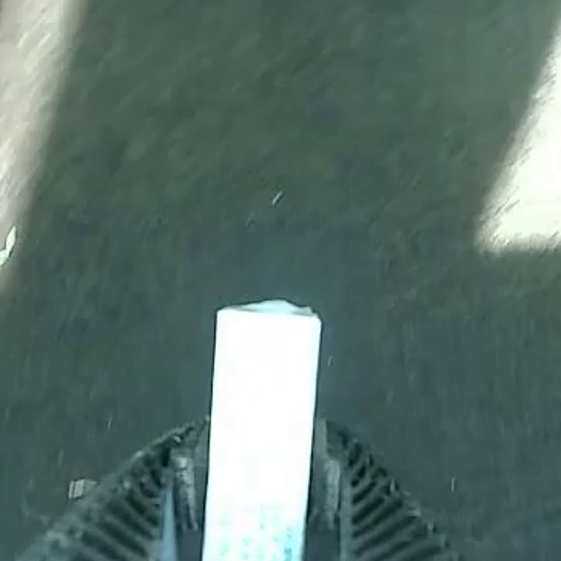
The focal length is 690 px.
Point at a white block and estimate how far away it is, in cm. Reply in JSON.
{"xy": [264, 389], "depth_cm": 12.0}
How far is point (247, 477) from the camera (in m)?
0.121
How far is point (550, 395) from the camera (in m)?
0.208
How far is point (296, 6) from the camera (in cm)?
19.9
